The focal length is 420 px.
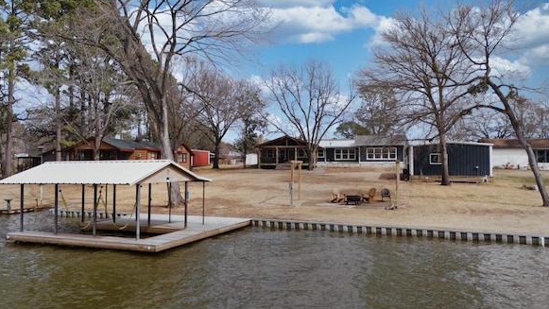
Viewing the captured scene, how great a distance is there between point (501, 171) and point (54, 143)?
45077 mm

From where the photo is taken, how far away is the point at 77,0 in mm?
29747

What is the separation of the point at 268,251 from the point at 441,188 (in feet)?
52.8

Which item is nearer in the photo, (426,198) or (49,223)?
(49,223)

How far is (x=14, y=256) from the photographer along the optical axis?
11130 mm

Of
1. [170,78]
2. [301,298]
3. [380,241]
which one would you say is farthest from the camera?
[170,78]

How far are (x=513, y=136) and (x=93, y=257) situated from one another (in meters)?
59.4

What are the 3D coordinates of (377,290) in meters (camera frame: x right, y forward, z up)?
(2.05, 8.42, -2.71)

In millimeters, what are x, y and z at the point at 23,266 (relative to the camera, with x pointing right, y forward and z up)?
(-6075, 10096, -2717)

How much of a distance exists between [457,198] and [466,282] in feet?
41.7

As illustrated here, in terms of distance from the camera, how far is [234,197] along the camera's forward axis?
22683mm

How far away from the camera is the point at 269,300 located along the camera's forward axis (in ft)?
25.7

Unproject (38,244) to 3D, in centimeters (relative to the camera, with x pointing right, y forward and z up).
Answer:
(-713, 1260, -271)

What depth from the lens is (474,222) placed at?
15077mm

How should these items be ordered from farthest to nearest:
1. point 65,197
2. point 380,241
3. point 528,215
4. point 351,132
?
point 351,132 → point 65,197 → point 528,215 → point 380,241

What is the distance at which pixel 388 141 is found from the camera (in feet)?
82.5

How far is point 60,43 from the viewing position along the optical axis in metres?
21.8

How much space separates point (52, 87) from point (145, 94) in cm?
1492

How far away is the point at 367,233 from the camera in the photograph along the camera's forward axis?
13980 mm

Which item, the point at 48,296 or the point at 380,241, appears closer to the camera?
the point at 48,296

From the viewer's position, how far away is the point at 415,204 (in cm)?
1918

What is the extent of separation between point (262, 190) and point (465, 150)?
44.2ft

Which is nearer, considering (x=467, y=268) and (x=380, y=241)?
(x=467, y=268)
